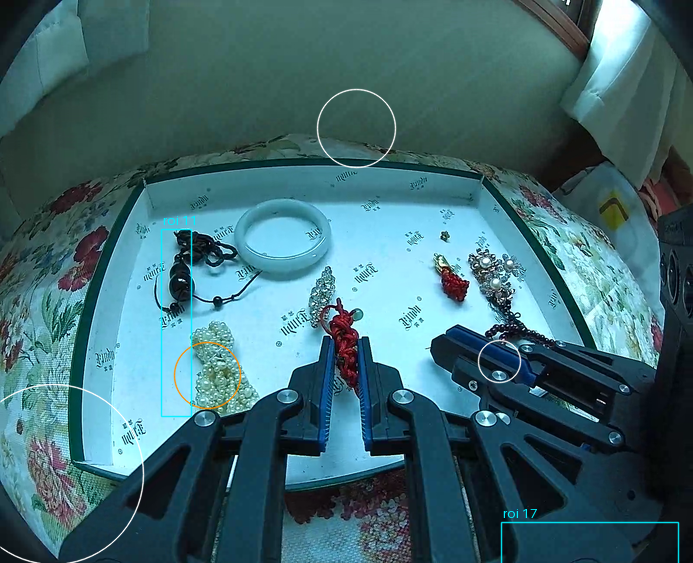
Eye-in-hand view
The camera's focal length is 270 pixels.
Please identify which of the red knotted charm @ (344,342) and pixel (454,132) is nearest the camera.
The red knotted charm @ (344,342)
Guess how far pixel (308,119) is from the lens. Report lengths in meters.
0.341 meters
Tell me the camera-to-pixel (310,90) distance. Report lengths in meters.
0.301 meters
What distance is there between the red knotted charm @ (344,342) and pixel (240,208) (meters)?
0.147 meters
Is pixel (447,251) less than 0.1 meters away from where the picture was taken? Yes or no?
No
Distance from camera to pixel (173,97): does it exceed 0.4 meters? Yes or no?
No
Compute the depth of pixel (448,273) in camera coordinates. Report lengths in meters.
0.181 meters
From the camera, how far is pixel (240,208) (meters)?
0.203 meters
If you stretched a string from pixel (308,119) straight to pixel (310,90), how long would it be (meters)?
0.048 meters
